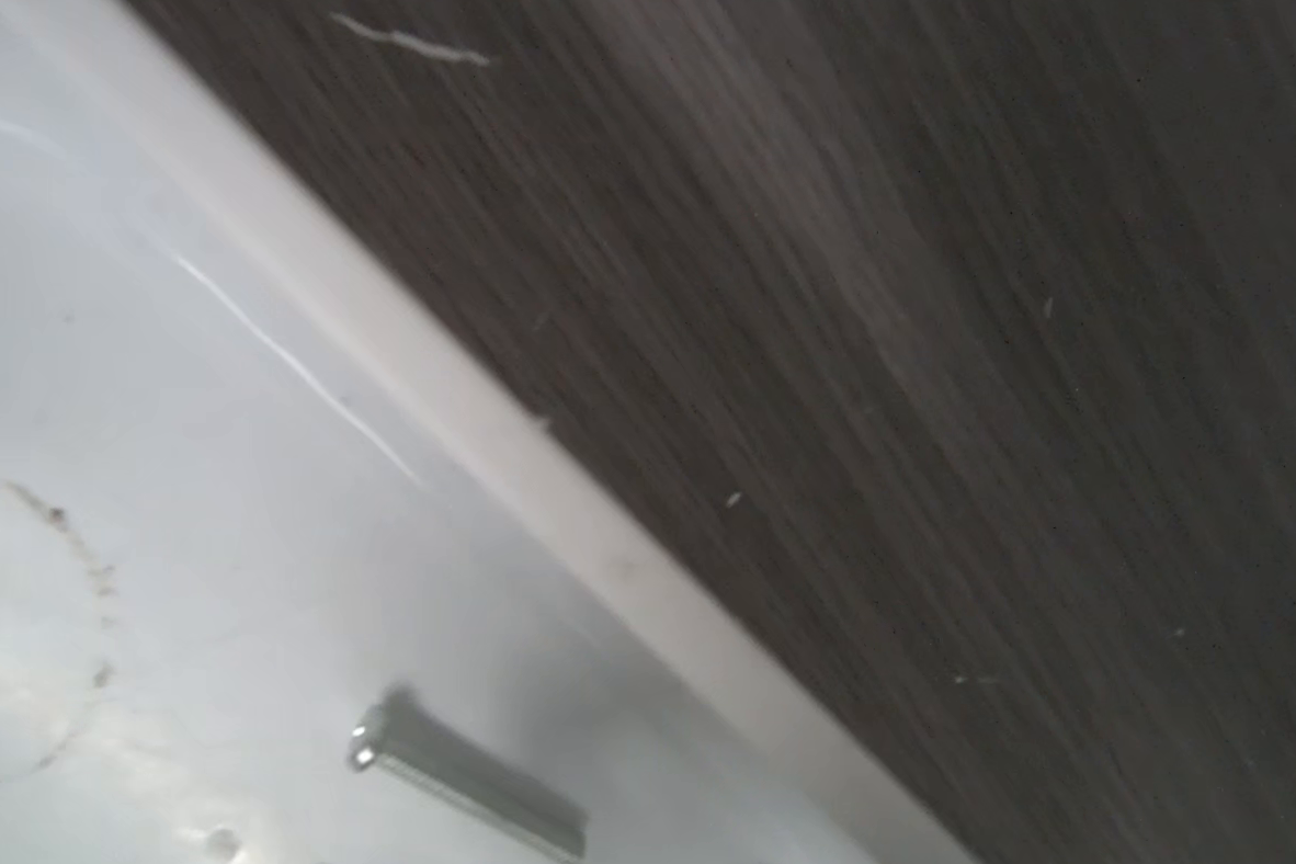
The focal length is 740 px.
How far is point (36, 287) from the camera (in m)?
0.106
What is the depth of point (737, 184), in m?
0.119
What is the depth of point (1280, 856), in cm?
15.5
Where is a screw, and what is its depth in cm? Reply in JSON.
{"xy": [398, 738], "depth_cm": 12.3}
